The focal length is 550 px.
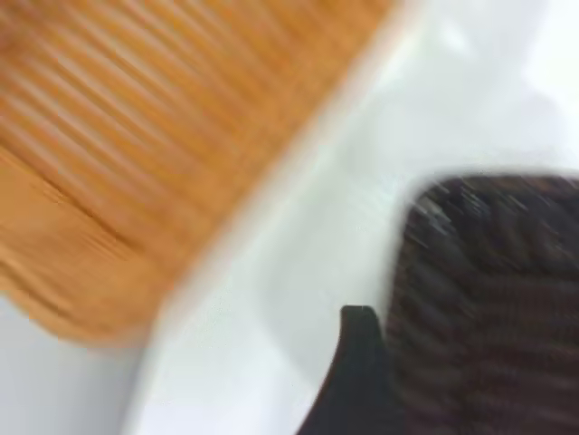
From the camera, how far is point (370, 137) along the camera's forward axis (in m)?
0.468

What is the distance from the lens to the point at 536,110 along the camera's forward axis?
1.359 feet

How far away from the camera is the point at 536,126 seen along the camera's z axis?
1.347 feet

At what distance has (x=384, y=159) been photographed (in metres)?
0.465

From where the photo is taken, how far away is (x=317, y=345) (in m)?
0.473
